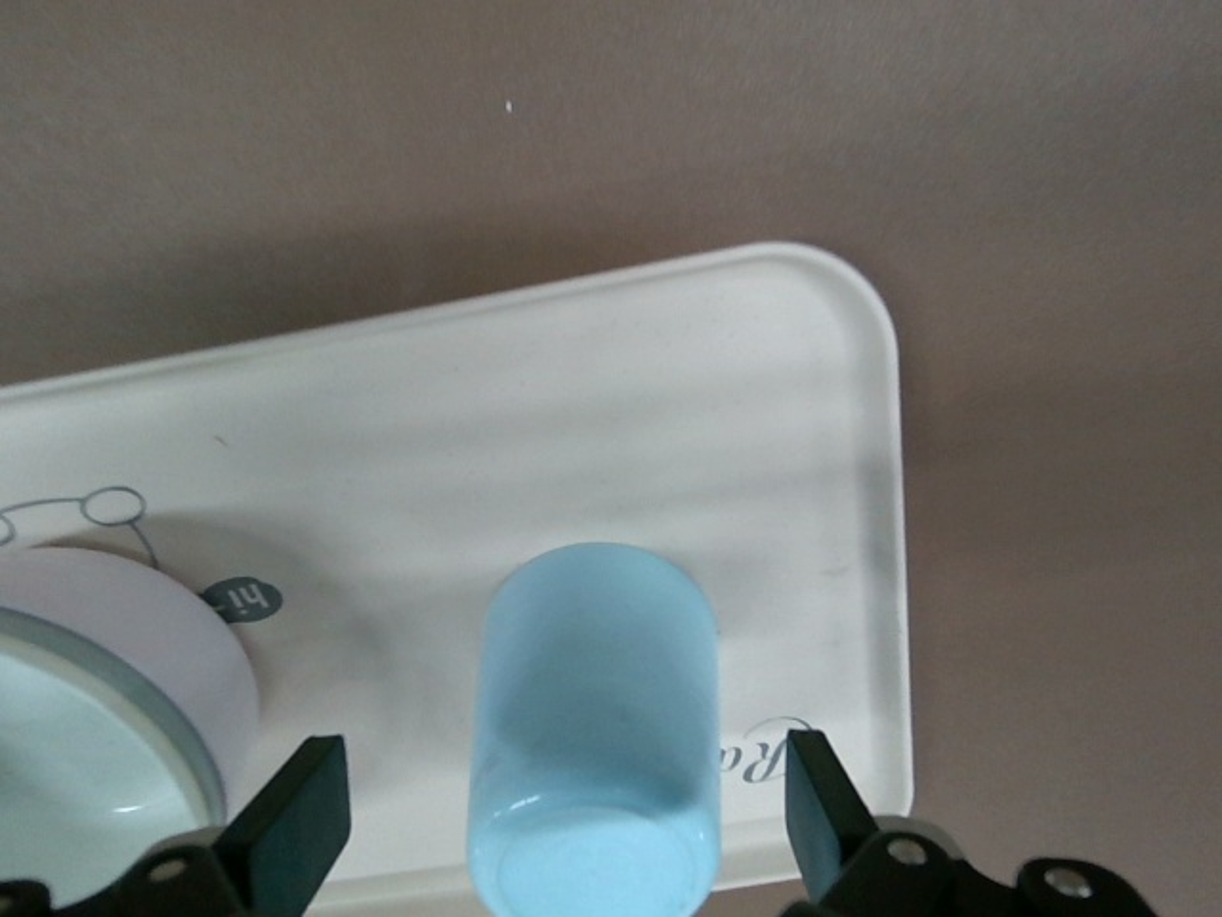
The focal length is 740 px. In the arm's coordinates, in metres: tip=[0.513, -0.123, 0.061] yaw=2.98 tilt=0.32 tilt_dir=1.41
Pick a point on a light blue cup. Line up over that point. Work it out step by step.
Light blue cup: at (596, 803)
Going straight down, the gripper lands at: (570, 746)
Offset right in the image ≈ 0.006 m
Offset up in the image ≈ 0.004 m
Image right, in the arm's axes = (cos(yaw), sin(yaw)) = (cos(2.98), sin(2.98)) = (-0.987, 0.161)
Image up, in the arm's axes = (-sin(yaw), cos(yaw)) = (-0.161, -0.987)
Move = offset right × image right + offset up × image up = 0.006 × (-0.987, 0.161) + 0.004 × (-0.161, -0.987) = (-0.007, -0.003) m
Goal = tip + move = (0.513, -0.123) + (-0.007, -0.003) = (0.506, -0.126) m
Length of the move = √((-0.007)² + (-0.003)²) = 0.008 m
Lined up to begin with (within 0.02 m)? 0.008 < 0.02, so yes
